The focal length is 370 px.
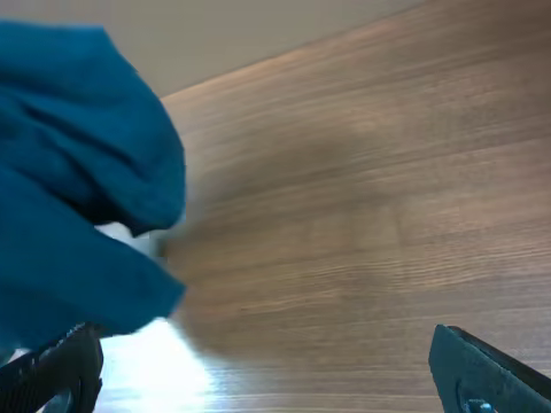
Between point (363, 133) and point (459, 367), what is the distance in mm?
413

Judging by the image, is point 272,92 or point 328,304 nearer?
point 328,304

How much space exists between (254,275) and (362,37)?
37.0 centimetres

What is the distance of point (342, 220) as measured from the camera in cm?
43.1

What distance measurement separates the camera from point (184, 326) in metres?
0.45

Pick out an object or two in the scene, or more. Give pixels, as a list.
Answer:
- shorts (25, 172)

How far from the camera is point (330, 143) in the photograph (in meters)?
0.48

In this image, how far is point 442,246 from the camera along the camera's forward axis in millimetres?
383

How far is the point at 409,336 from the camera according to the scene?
35.9cm

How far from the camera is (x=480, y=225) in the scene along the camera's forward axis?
14.86 inches

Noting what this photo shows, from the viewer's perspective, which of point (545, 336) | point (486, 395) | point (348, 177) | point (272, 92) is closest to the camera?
point (486, 395)

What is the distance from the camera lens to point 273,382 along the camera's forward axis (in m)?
0.39

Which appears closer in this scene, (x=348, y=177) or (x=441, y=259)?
(x=441, y=259)

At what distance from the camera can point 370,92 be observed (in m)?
0.49

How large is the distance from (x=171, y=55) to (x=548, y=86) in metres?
0.50

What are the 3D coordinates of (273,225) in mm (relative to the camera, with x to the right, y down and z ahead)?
(-2, 23, 460)

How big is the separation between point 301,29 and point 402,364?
1.510 ft

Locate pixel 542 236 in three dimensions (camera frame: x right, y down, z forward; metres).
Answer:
(0.256, 0.029, 0.354)
